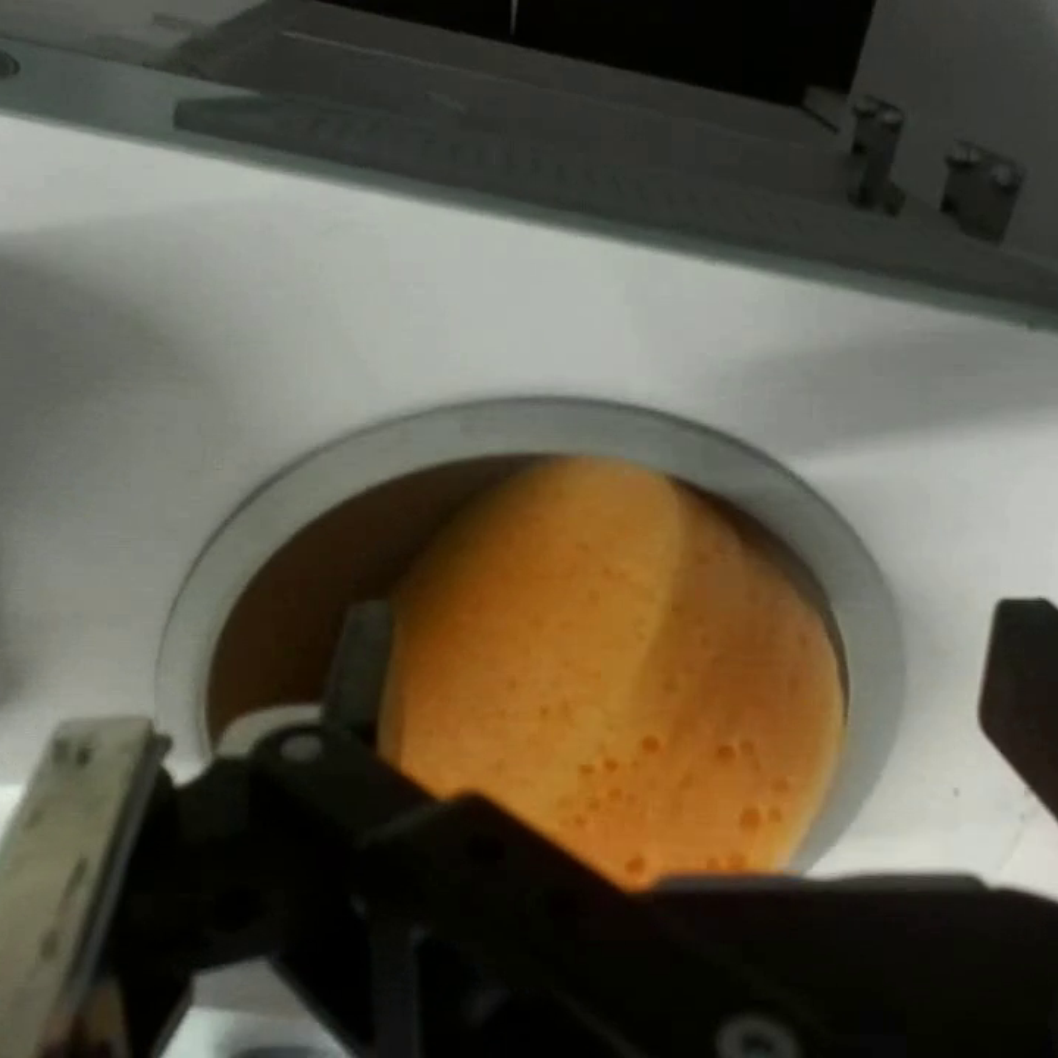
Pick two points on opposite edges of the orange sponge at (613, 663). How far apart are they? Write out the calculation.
Actual size ≈ 9.9 cm
Edges: (410, 564), (834, 772)
Size in the image = √((834 - 410)² + (772 - 564)²) = 472 px
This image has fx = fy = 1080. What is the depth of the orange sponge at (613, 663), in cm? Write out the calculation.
Distance = focal length · actual size / size in the image = 1080 · 9.9 / 472 = 22.7 cm
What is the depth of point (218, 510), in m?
0.220
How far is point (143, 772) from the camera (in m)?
0.108
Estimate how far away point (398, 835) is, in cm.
9.3
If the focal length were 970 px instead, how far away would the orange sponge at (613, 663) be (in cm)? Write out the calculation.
Distance = focal length · actual size / size in the image = 970 · 9.9 / 472 = 20.3 cm
